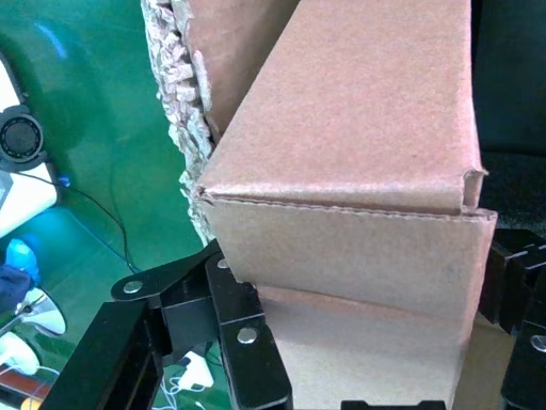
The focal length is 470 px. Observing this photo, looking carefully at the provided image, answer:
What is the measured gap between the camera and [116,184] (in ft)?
5.723

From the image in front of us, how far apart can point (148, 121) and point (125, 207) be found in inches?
17.14

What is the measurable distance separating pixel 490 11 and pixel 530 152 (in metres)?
0.109

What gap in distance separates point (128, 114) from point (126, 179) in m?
0.273

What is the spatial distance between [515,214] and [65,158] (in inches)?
69.05

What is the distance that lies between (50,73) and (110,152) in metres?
0.297

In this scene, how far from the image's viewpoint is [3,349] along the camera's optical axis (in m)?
2.530

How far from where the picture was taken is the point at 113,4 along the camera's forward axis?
130.9cm

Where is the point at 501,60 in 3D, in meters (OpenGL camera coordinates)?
(0.159, 0.101, -0.300)

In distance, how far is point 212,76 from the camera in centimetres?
16.8

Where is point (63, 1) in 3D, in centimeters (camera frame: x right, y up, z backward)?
(-57.8, 57.0, -137.7)

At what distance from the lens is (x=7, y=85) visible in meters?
1.593

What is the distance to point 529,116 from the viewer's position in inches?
12.27

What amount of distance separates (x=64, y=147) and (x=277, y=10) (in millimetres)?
1715

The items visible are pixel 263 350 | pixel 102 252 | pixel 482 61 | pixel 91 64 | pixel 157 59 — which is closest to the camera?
pixel 263 350

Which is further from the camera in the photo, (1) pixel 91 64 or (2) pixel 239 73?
(1) pixel 91 64

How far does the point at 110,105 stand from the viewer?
153.3cm

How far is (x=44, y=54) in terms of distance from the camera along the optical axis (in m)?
1.533

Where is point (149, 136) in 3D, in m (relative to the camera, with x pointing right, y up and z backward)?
(-0.383, 0.220, -1.542)

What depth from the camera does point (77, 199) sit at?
6.187 feet

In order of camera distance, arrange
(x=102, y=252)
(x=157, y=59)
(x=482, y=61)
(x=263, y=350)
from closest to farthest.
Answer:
(x=263, y=350) < (x=157, y=59) < (x=482, y=61) < (x=102, y=252)

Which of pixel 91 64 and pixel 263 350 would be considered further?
pixel 91 64
